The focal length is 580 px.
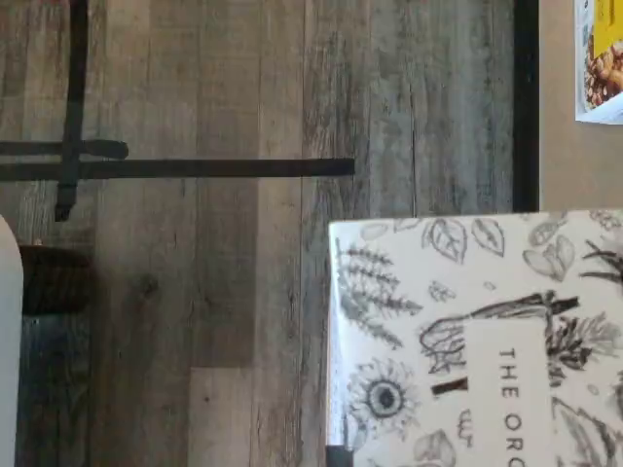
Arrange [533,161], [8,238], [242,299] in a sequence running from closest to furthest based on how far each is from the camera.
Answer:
[8,238], [533,161], [242,299]

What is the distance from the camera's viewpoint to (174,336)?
0.605 m

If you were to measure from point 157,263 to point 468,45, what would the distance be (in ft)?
1.332

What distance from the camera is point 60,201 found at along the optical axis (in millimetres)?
615

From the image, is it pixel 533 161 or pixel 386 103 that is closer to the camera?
pixel 533 161

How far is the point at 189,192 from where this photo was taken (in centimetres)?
61.9

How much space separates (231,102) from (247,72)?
3.7cm

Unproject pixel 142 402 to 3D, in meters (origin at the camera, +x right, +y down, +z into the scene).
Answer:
(-0.180, 0.160, 0.598)

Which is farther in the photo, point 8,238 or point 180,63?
point 180,63

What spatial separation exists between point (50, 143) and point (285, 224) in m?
0.261

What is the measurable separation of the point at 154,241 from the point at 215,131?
13.3 cm

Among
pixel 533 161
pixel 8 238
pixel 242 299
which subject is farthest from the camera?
pixel 242 299

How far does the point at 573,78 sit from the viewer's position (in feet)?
1.836

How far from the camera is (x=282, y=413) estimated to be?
600 millimetres

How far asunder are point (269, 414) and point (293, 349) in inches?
2.74

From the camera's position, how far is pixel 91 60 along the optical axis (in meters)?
0.629

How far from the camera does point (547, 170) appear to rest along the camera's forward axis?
1.817 feet

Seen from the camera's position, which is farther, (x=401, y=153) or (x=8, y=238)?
(x=401, y=153)

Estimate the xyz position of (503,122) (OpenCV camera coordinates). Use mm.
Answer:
(197, -131, 632)

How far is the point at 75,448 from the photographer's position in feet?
1.946

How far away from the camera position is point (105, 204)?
0.615 metres

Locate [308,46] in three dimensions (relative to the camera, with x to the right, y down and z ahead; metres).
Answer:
(-0.013, -0.213, 0.635)

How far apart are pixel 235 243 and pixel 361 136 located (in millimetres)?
177
